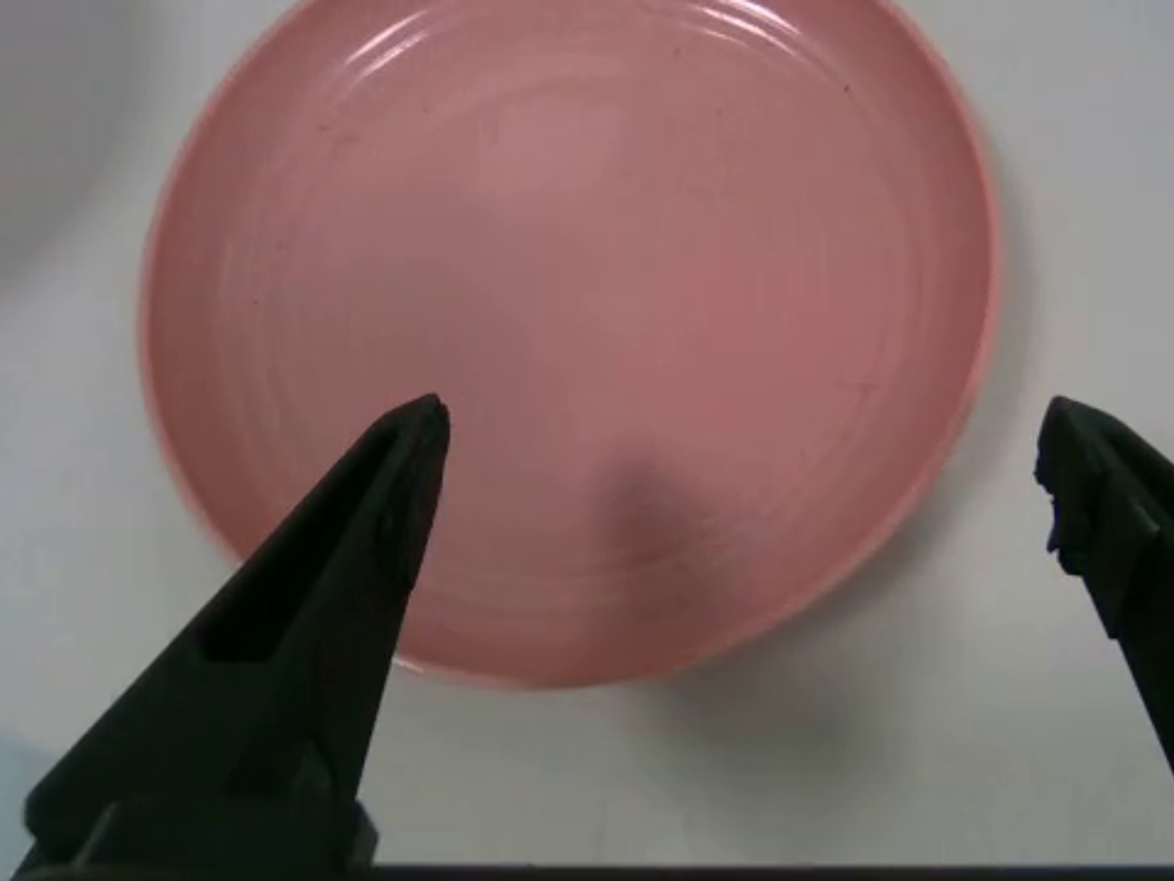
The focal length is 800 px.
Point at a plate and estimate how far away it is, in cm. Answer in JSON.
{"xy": [568, 331], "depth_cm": 17.7}
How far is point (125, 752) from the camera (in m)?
0.066
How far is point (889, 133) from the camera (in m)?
0.162
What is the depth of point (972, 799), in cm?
13.9
